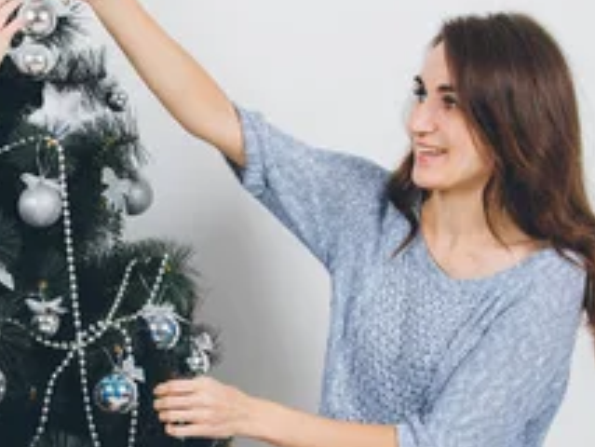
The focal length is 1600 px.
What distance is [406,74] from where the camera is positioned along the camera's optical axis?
2.89m

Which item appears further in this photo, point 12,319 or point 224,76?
point 224,76

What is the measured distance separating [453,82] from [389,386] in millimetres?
419

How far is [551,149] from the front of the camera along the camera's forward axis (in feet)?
7.11

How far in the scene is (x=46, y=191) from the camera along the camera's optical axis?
2215 mm

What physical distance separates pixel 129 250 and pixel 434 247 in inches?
17.5

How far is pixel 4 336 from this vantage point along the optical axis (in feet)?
7.31

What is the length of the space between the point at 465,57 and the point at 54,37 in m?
0.59

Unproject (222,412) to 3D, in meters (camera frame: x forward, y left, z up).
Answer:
(2.03, 0.10, -0.24)

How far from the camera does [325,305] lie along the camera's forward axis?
290cm

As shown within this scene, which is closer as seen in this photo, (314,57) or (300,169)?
(300,169)

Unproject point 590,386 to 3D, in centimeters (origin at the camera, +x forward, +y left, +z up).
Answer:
(297, -53, -30)

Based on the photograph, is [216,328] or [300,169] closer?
[300,169]

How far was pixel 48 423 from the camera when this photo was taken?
2.32 metres

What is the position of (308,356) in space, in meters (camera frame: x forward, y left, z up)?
(2.90, -0.02, -0.24)

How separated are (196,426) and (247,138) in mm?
462

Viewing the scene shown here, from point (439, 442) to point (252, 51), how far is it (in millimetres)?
1019

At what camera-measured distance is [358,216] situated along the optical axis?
2302mm

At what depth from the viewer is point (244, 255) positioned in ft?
9.43

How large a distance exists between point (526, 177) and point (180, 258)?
0.53m

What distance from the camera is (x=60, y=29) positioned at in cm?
232
